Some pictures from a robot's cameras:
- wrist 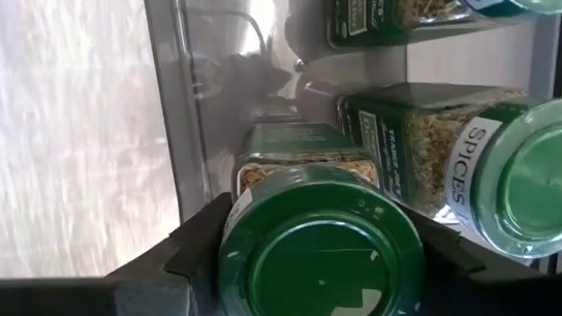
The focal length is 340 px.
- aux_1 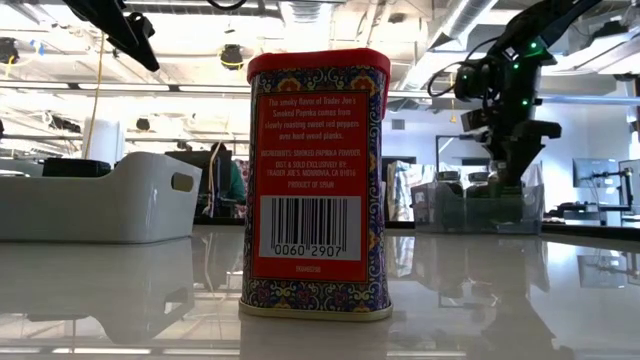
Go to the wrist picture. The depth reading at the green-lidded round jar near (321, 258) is 70 millimeters.
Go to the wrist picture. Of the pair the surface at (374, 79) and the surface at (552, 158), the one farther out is the surface at (374, 79).
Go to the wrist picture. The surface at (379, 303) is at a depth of 72 millimeters.
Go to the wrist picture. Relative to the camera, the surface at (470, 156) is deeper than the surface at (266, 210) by 23 millimeters.
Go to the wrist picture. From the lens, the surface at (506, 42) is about 202 millimeters away.
